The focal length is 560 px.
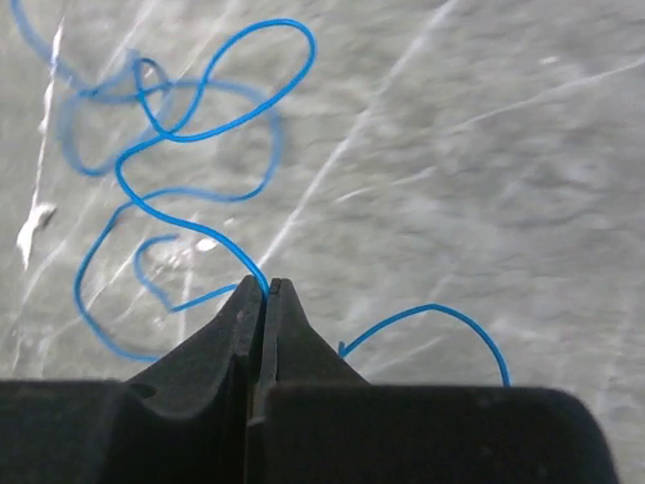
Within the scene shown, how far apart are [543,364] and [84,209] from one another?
23.2 centimetres

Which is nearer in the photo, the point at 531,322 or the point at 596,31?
the point at 596,31

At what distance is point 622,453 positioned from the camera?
28.9cm

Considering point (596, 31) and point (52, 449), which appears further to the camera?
point (596, 31)

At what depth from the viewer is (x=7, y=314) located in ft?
0.884

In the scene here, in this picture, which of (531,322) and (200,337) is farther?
(531,322)

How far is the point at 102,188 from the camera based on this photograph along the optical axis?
25.4 centimetres

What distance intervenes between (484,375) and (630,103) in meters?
0.139

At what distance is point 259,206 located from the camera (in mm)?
257

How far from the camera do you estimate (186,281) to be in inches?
10.45

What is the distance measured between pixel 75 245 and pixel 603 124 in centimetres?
24.7

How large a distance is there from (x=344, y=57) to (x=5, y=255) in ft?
0.611

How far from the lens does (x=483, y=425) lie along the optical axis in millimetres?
33

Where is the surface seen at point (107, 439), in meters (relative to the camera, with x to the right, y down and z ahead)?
(-0.013, 0.012, 0.032)

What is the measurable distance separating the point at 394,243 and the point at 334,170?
4.4 cm

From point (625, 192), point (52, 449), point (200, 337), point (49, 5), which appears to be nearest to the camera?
point (52, 449)

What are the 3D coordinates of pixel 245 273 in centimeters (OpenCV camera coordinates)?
(-3.7, 1.5, 26.5)

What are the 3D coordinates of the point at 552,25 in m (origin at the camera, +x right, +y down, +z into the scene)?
(0.097, -0.092, 0.239)

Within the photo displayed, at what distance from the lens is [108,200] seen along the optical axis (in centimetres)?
25.6

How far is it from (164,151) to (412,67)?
0.117 metres

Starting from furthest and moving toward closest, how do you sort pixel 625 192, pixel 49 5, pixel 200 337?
pixel 625 192, pixel 49 5, pixel 200 337

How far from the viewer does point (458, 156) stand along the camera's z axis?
25.2 cm

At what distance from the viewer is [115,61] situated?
0.240 metres
